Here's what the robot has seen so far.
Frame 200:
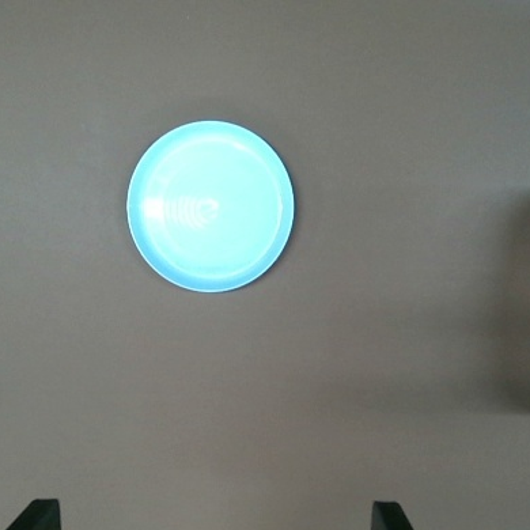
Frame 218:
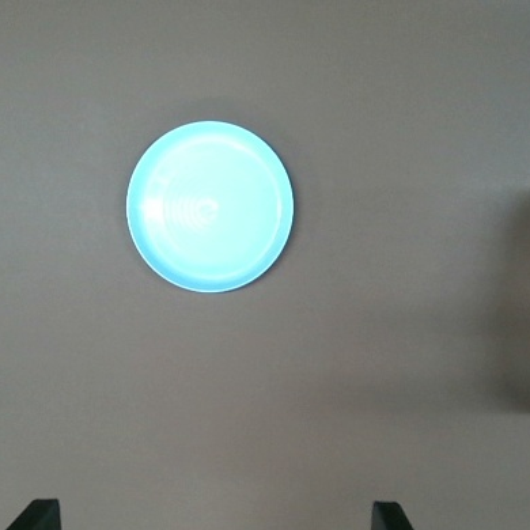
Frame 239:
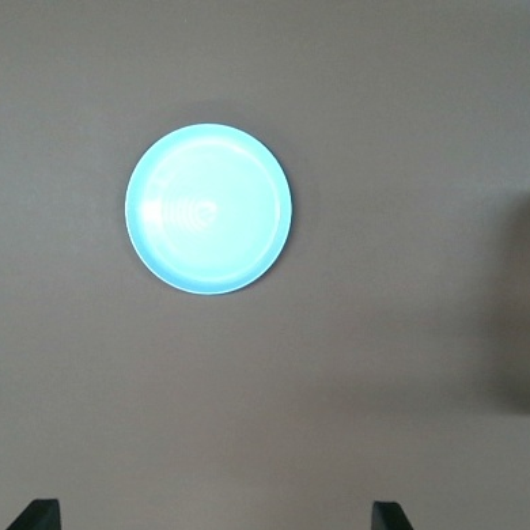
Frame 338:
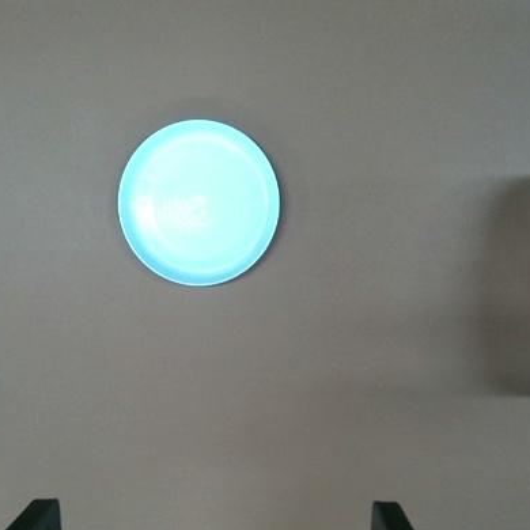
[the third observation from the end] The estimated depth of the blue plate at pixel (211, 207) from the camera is 59.0 cm.
